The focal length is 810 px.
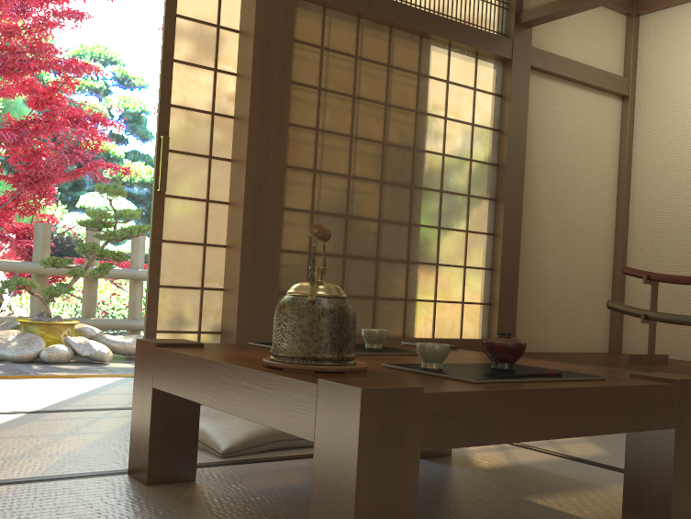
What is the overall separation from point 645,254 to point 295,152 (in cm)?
314

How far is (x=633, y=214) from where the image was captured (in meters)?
6.52

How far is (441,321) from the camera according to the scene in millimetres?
5546

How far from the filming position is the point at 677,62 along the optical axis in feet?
20.7

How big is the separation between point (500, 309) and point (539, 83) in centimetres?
173

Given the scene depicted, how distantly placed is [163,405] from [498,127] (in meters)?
4.33

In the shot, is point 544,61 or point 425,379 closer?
point 425,379

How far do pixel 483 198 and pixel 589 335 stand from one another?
1.56 metres

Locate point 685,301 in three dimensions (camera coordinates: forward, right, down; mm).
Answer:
(6073, 2587, 320)

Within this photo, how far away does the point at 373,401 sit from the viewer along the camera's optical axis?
130cm

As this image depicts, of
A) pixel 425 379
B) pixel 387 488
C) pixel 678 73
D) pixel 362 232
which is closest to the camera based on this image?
pixel 387 488

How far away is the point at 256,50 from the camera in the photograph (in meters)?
4.64

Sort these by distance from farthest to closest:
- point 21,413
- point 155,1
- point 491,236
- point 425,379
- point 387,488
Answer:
point 155,1
point 491,236
point 21,413
point 425,379
point 387,488

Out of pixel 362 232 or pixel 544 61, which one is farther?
pixel 544 61

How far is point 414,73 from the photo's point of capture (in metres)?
5.39

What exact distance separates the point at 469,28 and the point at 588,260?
2.09 m

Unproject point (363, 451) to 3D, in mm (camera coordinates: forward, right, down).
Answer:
(1293, 29, 306)

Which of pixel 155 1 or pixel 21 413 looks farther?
pixel 155 1

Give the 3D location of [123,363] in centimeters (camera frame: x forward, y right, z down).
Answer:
(594, -160, 75)

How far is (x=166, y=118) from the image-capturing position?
4.54m

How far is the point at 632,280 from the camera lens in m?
6.48

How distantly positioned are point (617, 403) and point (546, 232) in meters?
4.58

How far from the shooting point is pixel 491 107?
5803mm
